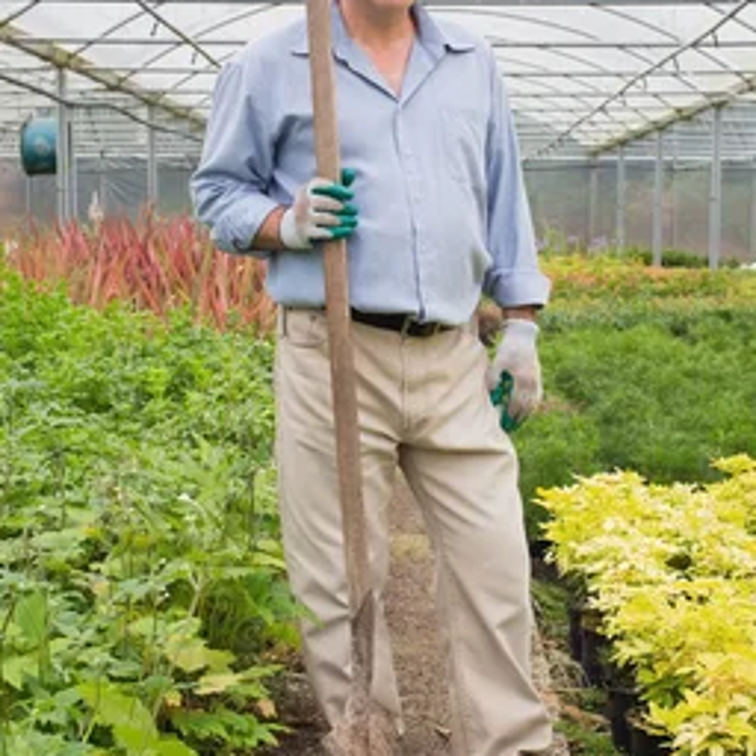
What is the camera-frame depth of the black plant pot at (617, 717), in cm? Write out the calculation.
Edge pixels: (621, 681), (618, 750)
Actual span parallel to the image plane ≈ 16.0 cm
Apparent span = √((621 − 618)² + (750 − 681)²) = 69 px
Focal length ≈ 1630 px
Distance = focal length × actual span ÷ apparent span = 1630 × 16.0 ÷ 69 = 378.0 cm
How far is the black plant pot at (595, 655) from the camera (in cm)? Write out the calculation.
Edge pixels: (592, 622), (596, 687)
Actual span parallel to the image plane ≈ 16.9 cm
Apparent span = √((596 − 592)² + (687 − 622)²) = 65 px
Distance = focal length × actual span ÷ apparent span = 1630 × 16.9 ÷ 65 = 423.8 cm
